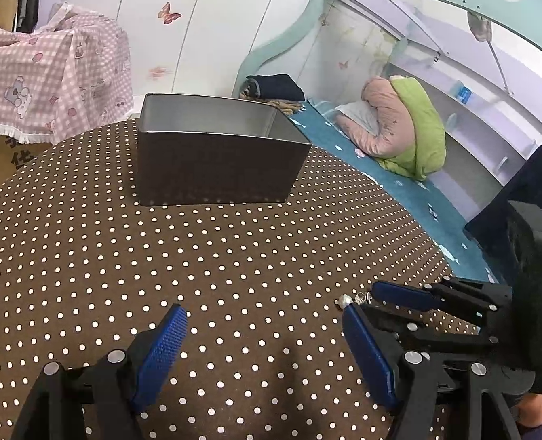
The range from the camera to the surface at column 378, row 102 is 130.2 cm.
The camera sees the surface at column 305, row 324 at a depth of 16.2 cm.
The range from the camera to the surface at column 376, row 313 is 16.0 cm.
